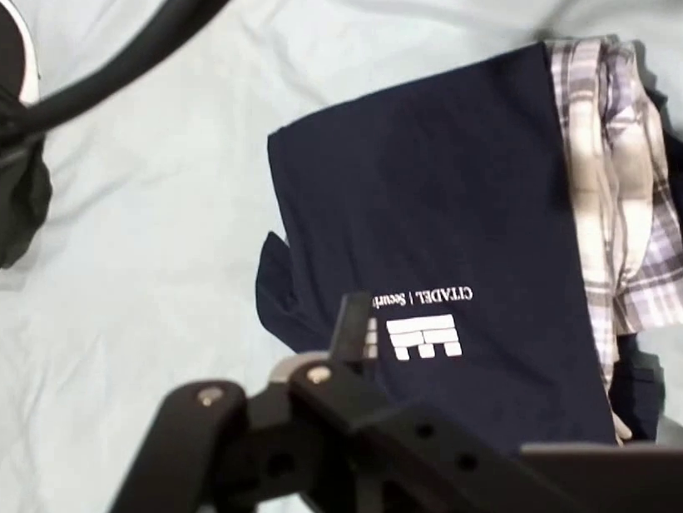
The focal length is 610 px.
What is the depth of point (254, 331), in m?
0.534
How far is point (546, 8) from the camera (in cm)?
40.0
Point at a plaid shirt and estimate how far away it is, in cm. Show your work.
Pixel: (631, 181)
Edge pixels: (597, 37), (644, 329)
Size in the image = sqrt((644 - 597)^2 + (329 - 37)^2) = 296 px
Actual size: about 17.7 cm
Depth = focal length * actual size / size in the image = 610 * 17.7 / 296 = 36.5 cm
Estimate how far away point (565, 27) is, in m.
0.399
